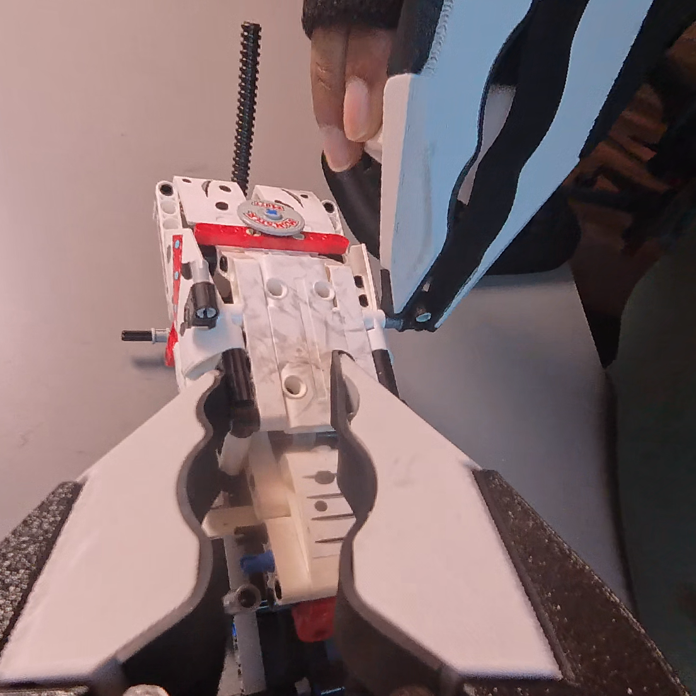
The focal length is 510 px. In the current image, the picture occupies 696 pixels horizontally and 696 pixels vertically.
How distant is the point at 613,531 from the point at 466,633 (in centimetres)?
24.8

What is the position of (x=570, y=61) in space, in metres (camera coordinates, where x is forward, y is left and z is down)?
(0.157, -0.057, -0.073)

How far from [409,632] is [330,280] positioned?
12.2 cm

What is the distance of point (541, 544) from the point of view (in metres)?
0.082

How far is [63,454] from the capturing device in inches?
7.19

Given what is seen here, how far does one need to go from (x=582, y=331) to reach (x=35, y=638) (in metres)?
0.362

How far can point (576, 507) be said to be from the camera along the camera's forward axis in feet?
0.890

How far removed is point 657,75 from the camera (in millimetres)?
1642

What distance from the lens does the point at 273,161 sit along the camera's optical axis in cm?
33.7

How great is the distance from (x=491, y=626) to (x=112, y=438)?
0.567 feet

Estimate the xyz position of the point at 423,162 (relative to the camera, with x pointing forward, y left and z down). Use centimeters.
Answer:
(14.8, -1.8, -4.7)

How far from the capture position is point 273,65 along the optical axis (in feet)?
1.301

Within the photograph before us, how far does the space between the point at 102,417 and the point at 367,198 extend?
7.96 inches

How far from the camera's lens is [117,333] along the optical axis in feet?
0.731

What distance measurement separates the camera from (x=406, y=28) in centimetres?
14.0

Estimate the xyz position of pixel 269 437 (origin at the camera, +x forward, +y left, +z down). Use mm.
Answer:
(142, 23, 26)

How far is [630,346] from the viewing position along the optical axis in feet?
1.082
